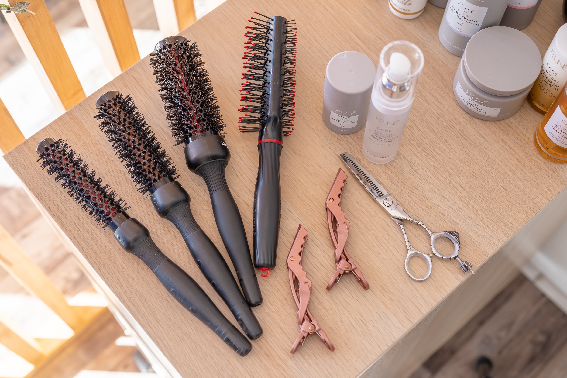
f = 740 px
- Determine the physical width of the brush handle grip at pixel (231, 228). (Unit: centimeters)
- 2.3cm.
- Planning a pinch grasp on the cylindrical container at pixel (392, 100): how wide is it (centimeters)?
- 3.4cm.
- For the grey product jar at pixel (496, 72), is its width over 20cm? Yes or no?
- No.
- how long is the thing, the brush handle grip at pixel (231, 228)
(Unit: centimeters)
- 13.6cm.
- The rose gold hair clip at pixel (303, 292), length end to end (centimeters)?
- 10.6cm.
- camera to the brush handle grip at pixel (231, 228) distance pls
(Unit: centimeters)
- 67.2cm.
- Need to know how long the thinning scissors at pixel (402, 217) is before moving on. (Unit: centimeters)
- 16.9cm.
